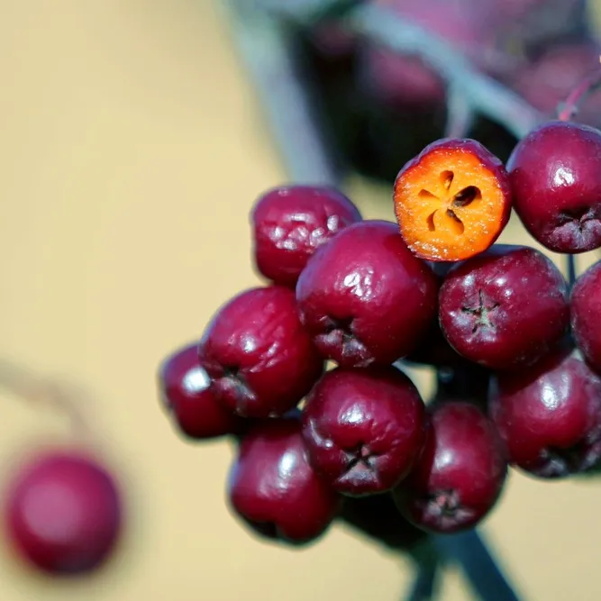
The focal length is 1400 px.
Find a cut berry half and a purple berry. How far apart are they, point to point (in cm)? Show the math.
Cut berry half: at (451, 200), depth ≈ 9.5 cm
Purple berry: at (367, 296), depth ≈ 9.6 cm
Gap across the image ≈ 0.9 cm
Depth gap = 9.6 − 9.5 = 0.1 cm
Straight-line distance = √(gap across the image² + depth gap²) = √(0.9² + 0.1²) = 0.9 cm
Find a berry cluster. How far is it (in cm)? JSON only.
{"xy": [513, 324], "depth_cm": 9.7}
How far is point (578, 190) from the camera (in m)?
0.095
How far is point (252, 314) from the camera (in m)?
0.101
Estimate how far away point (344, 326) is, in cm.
9.8
